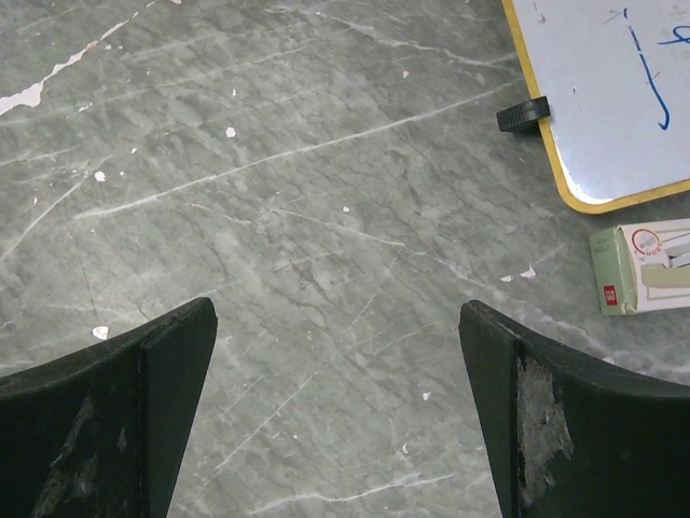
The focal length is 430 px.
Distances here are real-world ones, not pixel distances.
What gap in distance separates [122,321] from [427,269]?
206 millimetres

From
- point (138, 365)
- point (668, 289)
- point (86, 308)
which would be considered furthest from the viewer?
point (86, 308)

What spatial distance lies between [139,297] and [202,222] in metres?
0.06

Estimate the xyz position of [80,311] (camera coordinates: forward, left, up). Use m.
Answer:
(0.279, 0.181, -0.037)

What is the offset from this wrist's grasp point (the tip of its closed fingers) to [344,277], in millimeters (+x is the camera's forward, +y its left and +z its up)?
(135, 3, 2)

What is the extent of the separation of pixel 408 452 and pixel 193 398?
0.608ft

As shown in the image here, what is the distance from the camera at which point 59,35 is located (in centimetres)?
30.4

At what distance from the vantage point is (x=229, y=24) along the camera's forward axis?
30.7 centimetres

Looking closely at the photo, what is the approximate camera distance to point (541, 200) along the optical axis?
0.29 m

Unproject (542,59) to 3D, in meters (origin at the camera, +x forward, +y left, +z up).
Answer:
(0.272, -0.123, 0.127)

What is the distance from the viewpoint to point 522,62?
279 mm

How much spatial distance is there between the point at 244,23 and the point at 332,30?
0.07 m

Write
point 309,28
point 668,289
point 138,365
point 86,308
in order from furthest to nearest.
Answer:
point 309,28 > point 86,308 > point 668,289 > point 138,365

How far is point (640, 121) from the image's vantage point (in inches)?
9.71

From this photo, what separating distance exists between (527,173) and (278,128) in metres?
0.18

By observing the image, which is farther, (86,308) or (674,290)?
(86,308)

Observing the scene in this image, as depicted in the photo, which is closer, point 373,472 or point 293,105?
point 373,472

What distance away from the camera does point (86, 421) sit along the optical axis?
2.92 inches

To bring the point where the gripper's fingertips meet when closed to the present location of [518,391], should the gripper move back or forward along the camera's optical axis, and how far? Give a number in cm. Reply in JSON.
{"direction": "back", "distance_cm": 4.9}

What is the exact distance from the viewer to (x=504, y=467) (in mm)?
109

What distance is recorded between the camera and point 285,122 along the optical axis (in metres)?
0.30

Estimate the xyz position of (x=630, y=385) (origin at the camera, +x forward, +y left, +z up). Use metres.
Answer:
(0.072, -0.048, -0.022)

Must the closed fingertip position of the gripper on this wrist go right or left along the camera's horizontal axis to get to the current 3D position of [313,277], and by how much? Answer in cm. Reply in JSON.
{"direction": "left", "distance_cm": 2.4}

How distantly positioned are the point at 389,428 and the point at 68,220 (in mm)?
257

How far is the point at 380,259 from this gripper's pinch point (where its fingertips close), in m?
0.14

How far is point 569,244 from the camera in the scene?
0.949ft
